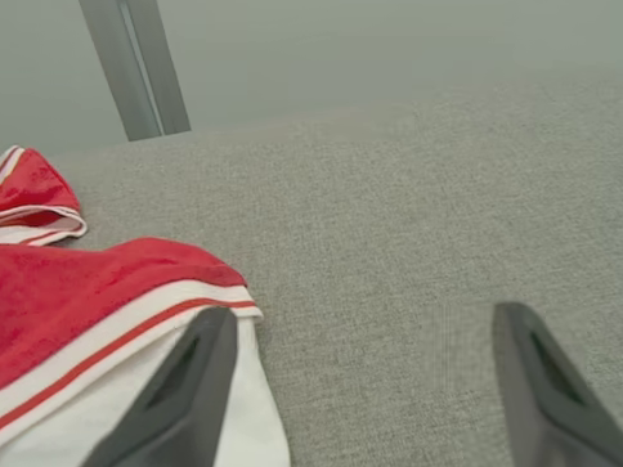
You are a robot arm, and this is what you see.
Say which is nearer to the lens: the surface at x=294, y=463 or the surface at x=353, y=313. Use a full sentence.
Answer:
Between the surface at x=353, y=313 and the surface at x=294, y=463, the nearer to the camera turns out to be the surface at x=294, y=463.
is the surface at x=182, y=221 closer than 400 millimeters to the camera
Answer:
yep
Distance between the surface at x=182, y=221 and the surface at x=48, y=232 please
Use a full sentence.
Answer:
The distance separating the surface at x=182, y=221 and the surface at x=48, y=232 is roughly 65 millimeters.
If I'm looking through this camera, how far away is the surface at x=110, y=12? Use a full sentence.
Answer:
From the lens, the surface at x=110, y=12 is about 683 millimeters away.
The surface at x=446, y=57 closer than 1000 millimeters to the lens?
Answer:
yep
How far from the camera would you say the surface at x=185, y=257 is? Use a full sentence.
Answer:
The surface at x=185, y=257 appears at a camera distance of 234 millimeters.
